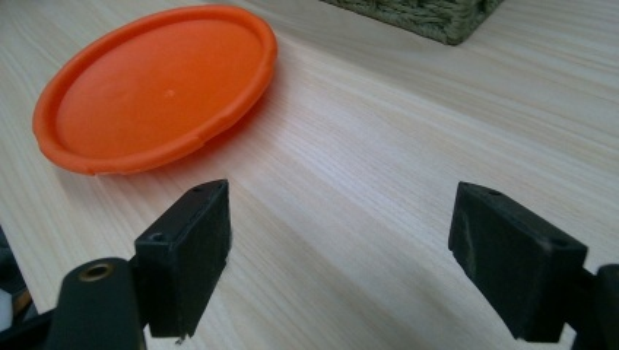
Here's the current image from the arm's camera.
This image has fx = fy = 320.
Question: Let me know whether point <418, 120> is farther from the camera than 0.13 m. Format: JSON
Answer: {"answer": true}

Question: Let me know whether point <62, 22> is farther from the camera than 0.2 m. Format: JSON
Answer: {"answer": true}

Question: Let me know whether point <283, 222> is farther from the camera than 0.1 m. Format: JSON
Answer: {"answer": true}

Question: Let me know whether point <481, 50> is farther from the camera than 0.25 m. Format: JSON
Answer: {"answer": false}

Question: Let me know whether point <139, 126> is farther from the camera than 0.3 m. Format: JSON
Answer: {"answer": false}

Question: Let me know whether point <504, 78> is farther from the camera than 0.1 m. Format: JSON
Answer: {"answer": true}

